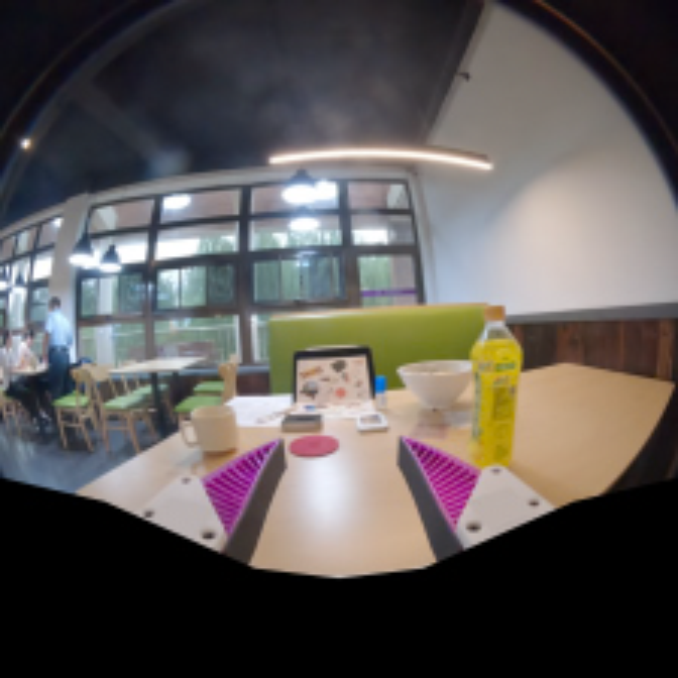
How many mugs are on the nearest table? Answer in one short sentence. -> There is one mug on the nearest table.
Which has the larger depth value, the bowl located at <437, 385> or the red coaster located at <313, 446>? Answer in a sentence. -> As for the bowl located at <437, 385> and the red coaster located at <313, 446>, the farther away is the bowl.
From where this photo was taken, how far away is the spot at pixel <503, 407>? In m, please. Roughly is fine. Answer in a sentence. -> The z-distance from the camera to the spot at pixel <503, 407> is 0.27 m.
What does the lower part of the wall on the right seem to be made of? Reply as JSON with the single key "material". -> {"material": "wood"}
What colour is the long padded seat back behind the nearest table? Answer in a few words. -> Bright olive green.
